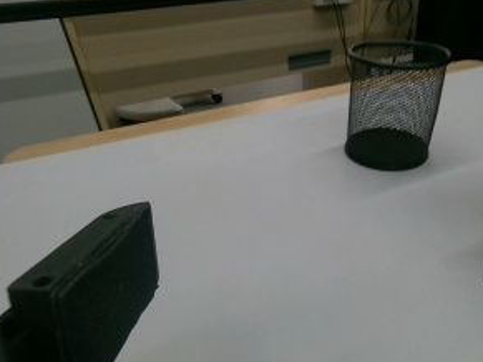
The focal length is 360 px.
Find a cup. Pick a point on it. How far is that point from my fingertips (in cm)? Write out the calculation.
Where the fingertips would meet: pixel (313, 217), depth: about 11.4 cm
Cup: pixel (390, 102), depth: about 30.3 cm
Forward = object depth - fingertip depth = 30.3 - 11.4 = 18.9 cm
Right of the fingertips: about 8.1 cm
Down from the fingertips: about -8.5 cm
Total distance = sqrt(forward^2 + right^2 + down^2) = sqrt(18.9^2 + 8.1^2 + (-8.5)^2) = 22.3 cm
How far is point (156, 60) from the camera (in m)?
1.35
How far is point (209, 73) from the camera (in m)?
1.46
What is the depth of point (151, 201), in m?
0.31
